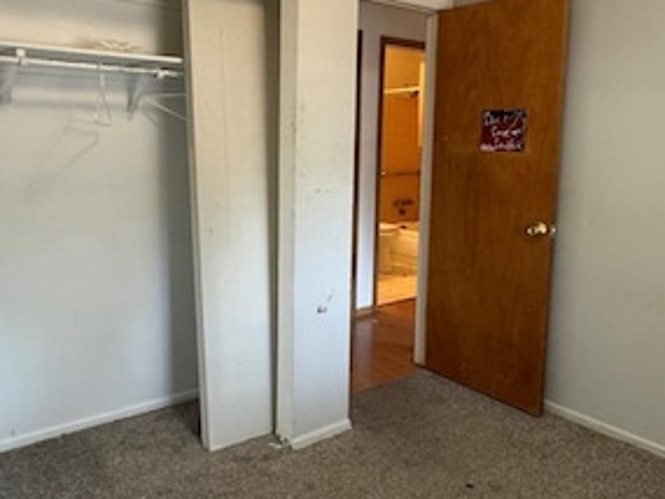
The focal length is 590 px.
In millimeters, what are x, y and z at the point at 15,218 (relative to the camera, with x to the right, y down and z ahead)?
(-1298, -137, 2428)

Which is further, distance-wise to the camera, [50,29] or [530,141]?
[530,141]

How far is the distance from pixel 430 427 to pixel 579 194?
1315mm

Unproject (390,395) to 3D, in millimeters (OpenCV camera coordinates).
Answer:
(312, 765, 3207)

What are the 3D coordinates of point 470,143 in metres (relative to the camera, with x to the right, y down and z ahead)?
(0.73, -0.57, 3.10)

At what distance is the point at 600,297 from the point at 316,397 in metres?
1.41

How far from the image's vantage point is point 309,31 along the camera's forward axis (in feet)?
7.67

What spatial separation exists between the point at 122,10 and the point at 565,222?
7.43 ft

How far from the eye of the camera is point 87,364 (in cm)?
272

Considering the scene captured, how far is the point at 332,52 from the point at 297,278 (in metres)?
0.96

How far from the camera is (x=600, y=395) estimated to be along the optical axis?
2.84 metres

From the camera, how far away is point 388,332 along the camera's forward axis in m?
4.31

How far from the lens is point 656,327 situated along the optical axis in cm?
260

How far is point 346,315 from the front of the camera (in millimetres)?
2717

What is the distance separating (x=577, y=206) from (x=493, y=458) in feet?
4.02

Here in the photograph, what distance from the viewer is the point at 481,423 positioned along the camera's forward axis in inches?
114

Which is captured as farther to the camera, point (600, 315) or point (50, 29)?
point (600, 315)

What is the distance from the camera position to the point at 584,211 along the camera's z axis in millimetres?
2803

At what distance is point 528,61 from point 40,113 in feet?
7.17

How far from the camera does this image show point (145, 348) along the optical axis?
2.87 meters
